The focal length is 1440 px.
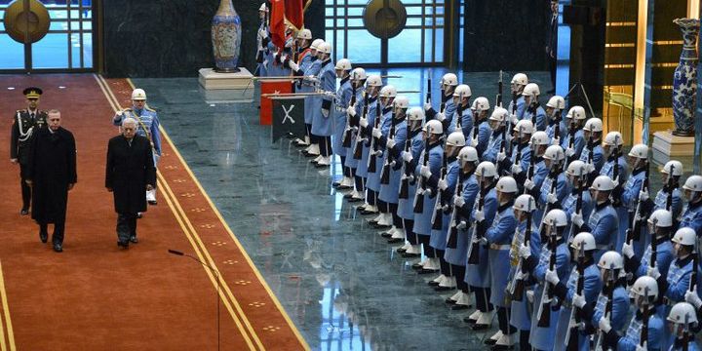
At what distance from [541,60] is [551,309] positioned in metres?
19.0

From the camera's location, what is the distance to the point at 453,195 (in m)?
15.1

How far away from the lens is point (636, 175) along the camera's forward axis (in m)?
15.0

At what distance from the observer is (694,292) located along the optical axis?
11.9 m

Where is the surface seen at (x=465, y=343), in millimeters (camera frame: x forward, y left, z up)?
(13969, -1112, -1632)

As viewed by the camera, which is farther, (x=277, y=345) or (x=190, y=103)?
(x=190, y=103)

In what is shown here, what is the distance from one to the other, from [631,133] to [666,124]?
2.23 feet

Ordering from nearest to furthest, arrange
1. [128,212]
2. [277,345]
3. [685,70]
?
1. [277,345]
2. [128,212]
3. [685,70]

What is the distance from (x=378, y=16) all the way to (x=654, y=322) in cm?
1955

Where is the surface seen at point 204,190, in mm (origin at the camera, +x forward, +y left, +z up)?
(19938, 2032, -209)

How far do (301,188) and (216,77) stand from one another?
846 cm

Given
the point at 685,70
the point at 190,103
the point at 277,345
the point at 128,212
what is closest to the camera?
the point at 277,345

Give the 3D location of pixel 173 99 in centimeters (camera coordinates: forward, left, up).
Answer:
(2695, 333, 141)

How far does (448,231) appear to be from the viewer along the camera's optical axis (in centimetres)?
1485

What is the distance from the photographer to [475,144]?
17.2m

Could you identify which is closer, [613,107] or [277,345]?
[277,345]

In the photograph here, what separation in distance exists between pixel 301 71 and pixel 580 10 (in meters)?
5.27

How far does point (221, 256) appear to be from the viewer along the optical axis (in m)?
16.7

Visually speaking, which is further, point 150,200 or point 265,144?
point 265,144

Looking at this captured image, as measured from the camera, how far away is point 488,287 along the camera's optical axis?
560 inches

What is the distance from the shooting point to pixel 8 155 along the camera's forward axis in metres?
21.8

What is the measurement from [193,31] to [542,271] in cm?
1830

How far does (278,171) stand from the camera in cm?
2108
